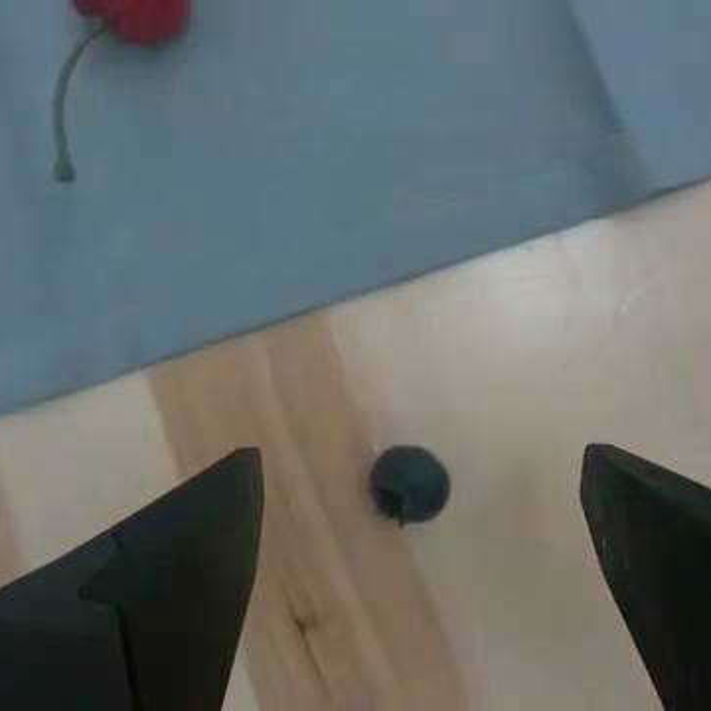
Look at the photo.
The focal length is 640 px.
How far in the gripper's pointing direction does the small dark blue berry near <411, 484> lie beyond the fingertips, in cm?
around 0.8 cm

